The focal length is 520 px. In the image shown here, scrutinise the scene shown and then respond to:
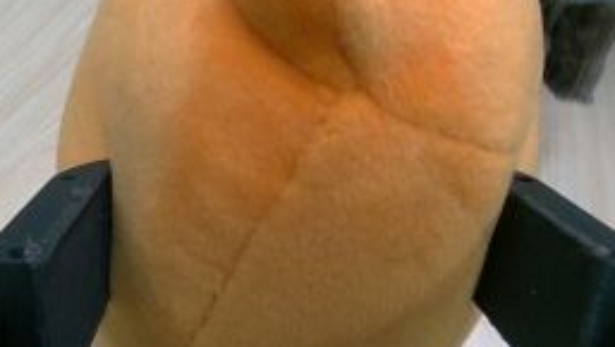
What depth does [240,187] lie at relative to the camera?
0.235 feet

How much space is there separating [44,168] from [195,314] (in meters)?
0.158

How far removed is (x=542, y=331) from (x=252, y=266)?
0.044 m

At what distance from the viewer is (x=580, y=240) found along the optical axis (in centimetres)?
7.6

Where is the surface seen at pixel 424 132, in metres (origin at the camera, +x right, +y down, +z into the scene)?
(0.015, -0.006, 0.072)

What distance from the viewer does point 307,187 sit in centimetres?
7.1

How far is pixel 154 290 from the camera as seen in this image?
0.079 metres

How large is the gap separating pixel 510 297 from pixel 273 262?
0.133ft

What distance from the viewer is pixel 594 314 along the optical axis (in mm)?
74

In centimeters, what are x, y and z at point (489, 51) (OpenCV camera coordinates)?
(2.4, -1.7, 7.3)

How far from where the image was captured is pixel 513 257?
8.8 centimetres

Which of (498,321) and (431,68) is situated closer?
(431,68)

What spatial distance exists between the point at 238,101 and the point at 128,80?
0.020 meters

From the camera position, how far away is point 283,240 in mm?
73

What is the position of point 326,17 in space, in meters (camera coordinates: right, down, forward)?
(0.002, -0.020, 0.066)

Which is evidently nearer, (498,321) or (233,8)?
(233,8)

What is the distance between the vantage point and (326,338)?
7.9 cm

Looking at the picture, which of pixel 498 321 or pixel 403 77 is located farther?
pixel 498 321

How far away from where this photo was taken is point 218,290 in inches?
2.98

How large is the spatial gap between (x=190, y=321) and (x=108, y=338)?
0.022m
